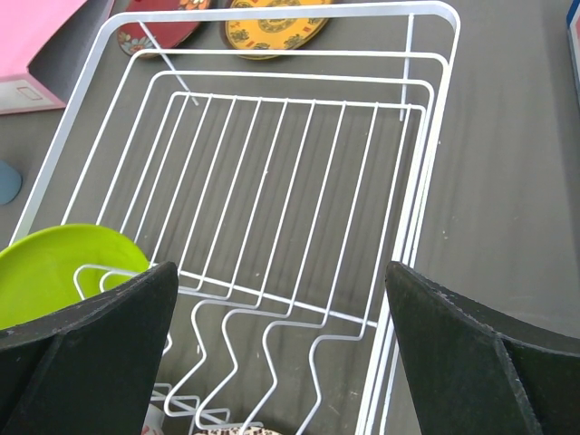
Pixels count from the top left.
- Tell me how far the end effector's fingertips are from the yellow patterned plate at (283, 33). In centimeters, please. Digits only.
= 36.5
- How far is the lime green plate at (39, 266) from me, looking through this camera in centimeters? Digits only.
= 27.7
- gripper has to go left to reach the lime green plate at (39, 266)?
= yep
